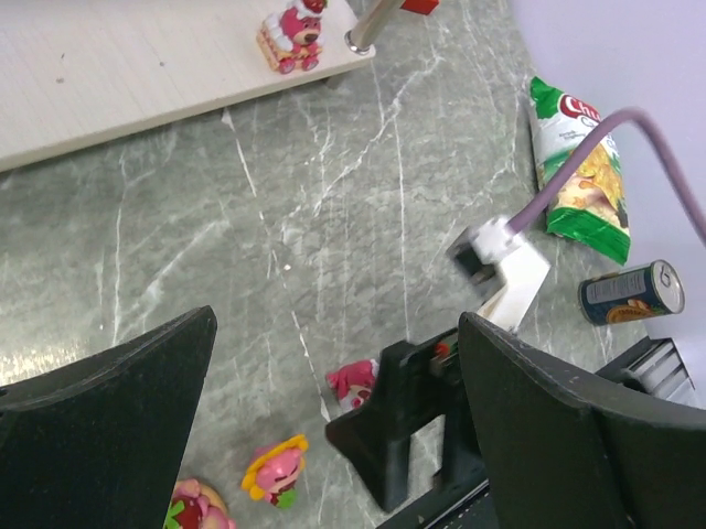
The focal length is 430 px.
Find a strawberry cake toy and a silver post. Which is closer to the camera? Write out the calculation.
Strawberry cake toy: at (290, 39), depth: about 37.3 cm
Silver post: at (361, 38), depth: about 44.8 cm
Depths: 37.3 < 44.8
Closer: strawberry cake toy
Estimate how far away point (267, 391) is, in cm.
37.8
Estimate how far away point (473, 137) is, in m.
0.62
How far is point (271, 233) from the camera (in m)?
0.42
